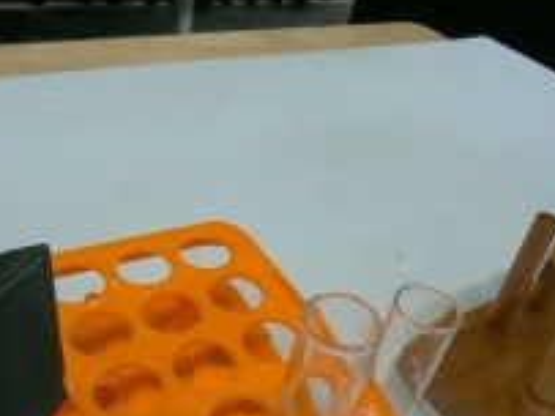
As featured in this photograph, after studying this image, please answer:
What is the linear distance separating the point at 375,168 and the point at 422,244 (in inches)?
3.00

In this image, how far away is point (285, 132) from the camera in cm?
39.6

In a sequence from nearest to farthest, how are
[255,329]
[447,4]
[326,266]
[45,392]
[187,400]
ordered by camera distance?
[45,392] < [187,400] < [255,329] < [326,266] < [447,4]

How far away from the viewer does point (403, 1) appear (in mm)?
1478

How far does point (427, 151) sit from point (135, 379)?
11.67 inches

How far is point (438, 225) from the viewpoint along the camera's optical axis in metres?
0.336

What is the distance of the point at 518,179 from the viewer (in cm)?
39.9

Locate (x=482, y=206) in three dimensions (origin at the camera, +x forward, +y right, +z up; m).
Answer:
(0.362, 0.126, 0.001)

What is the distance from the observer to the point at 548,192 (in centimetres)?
39.2

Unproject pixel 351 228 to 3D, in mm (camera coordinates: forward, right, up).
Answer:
(320, 40, -11)

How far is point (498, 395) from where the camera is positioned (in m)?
0.219

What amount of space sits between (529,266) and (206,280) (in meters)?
0.127

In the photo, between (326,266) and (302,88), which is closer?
(326,266)

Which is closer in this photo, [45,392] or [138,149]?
[45,392]

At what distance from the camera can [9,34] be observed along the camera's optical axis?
191.4 cm

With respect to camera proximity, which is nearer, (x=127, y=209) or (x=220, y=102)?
(x=127, y=209)

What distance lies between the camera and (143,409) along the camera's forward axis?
0.161 m

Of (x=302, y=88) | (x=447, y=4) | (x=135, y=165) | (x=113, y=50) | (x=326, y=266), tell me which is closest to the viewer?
(x=326, y=266)

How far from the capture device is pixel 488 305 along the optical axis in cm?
26.2

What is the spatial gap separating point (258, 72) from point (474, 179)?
18.5 centimetres

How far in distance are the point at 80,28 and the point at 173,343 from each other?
206.8 centimetres

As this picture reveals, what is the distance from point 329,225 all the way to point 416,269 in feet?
0.169

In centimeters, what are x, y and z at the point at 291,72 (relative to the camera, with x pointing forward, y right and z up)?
(48.0, 1.1, 10.7)
